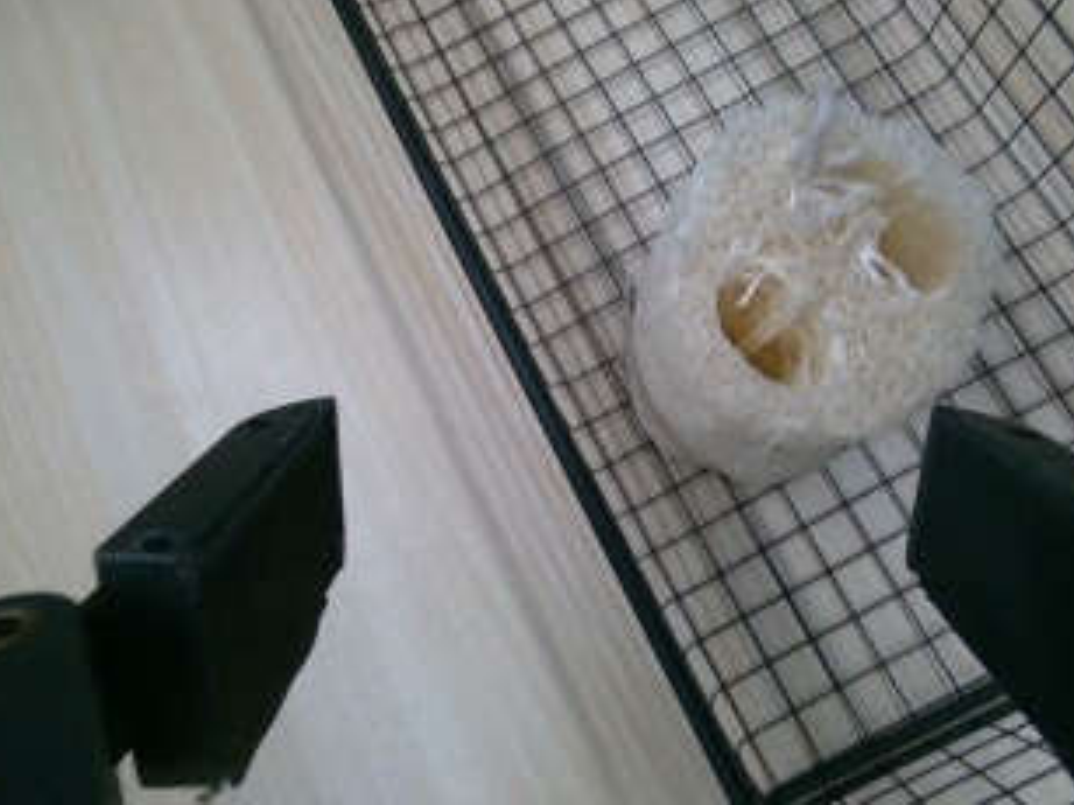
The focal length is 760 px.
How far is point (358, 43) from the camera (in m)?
0.154
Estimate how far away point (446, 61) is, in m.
0.243
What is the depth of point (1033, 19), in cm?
22.4
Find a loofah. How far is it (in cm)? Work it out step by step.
Location: (813, 295)
Edge pixels: (658, 242), (971, 353)
Size in pixels = √((971 - 658)² + (353 - 242)²) = 332 px
Actual size ≈ 5.9 cm
Distance from the camera = focal length · actual size / size in pixels = 760 · 5.9 / 332 = 13.5 cm
